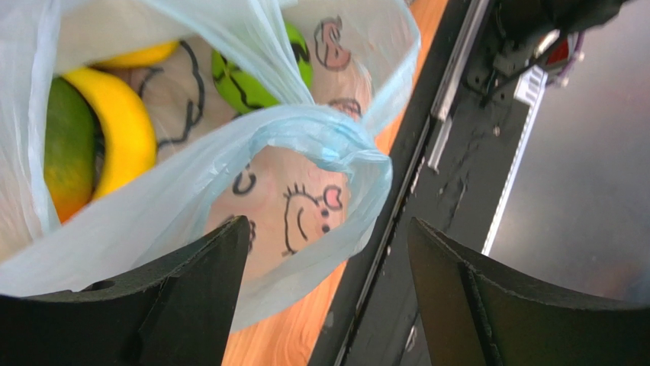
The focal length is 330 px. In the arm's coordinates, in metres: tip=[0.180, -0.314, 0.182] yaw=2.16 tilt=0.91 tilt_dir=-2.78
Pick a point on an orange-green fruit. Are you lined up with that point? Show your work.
Orange-green fruit: at (69, 169)
Spot straight below the gripper: (285, 207)
Gap right in the picture ≈ -0.155 m
Gap up in the picture ≈ 0.028 m
Picture right, in the arm's axes = (cos(yaw), sin(yaw)) = (cos(2.16), sin(2.16)) = (-0.556, 0.831)
Picture up, in the arm's axes = (-sin(yaw), cos(yaw)) = (-0.831, -0.556)
Move = gap right · picture right + gap up · picture up = -0.155 · (-0.556, 0.831) + 0.028 · (-0.831, -0.556) = (0.063, -0.144) m
Target = tip + move = (0.180, -0.314) + (0.063, -0.144) = (0.243, -0.458) m
Length of the move = √(0.063² + (-0.144)²) = 0.157 m
Lined up (within 0.02 m)? 0.157 ≥ 0.02, so no
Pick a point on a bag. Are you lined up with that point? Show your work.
Bag: at (147, 219)
Spot straight below the gripper: (285, 207)
Gap right in the picture ≈ -0.071 m
Gap up in the picture ≈ 0.005 m, after correcting for the viewing angle (in raw pixels, the point is below the landing spot)
Picture right, in the arm's axes = (cos(yaw), sin(yaw)) = (cos(2.16), sin(2.16)) = (-0.556, 0.831)
Picture up, in the arm's axes = (-sin(yaw), cos(yaw)) = (-0.831, -0.556)
Move = gap right · picture right + gap up · picture up = -0.071 · (-0.556, 0.831) + 0.005 · (-0.831, -0.556) = (0.035, -0.062) m
Target = tip + move = (0.180, -0.314) + (0.035, -0.062) = (0.215, -0.376) m
Length of the move = √(0.035² + (-0.062)²) = 0.071 m
Lined up (within 0.02 m)? 0.071 ≥ 0.02, so no
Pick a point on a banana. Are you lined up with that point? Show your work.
Banana: at (145, 57)
Spot straight below the gripper: (285, 207)
Gap right in the picture ≈ -0.108 m
Gap up in the picture ≈ 0.113 m
Picture right, in the arm's axes = (cos(yaw), sin(yaw)) = (cos(2.16), sin(2.16)) = (-0.556, 0.831)
Picture up, in the arm's axes = (-sin(yaw), cos(yaw)) = (-0.831, -0.556)
Move = gap right · picture right + gap up · picture up = -0.108 · (-0.556, 0.831) + 0.113 · (-0.831, -0.556) = (-0.034, -0.153) m
Target = tip + move = (0.180, -0.314) + (-0.034, -0.153) = (0.146, -0.467) m
Length of the move = √((-0.034)² + (-0.153)²) = 0.157 m
Lined up (within 0.02 m)? 0.157 ≥ 0.02, so no
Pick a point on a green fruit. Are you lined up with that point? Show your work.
Green fruit: at (242, 91)
Spot straight below the gripper: (285, 207)
Gap right in the picture ≈ -0.037 m
Gap up in the picture ≈ 0.089 m
Picture right, in the arm's axes = (cos(yaw), sin(yaw)) = (cos(2.16), sin(2.16)) = (-0.556, 0.831)
Picture up, in the arm's axes = (-sin(yaw), cos(yaw)) = (-0.831, -0.556)
Move = gap right · picture right + gap up · picture up = -0.037 · (-0.556, 0.831) + 0.089 · (-0.831, -0.556) = (-0.053, -0.080) m
Target = tip + move = (0.180, -0.314) + (-0.053, -0.080) = (0.127, -0.394) m
Length of the move = √((-0.053)² + (-0.080)²) = 0.096 m
Lined up (within 0.02 m)? 0.096 ≥ 0.02, so no
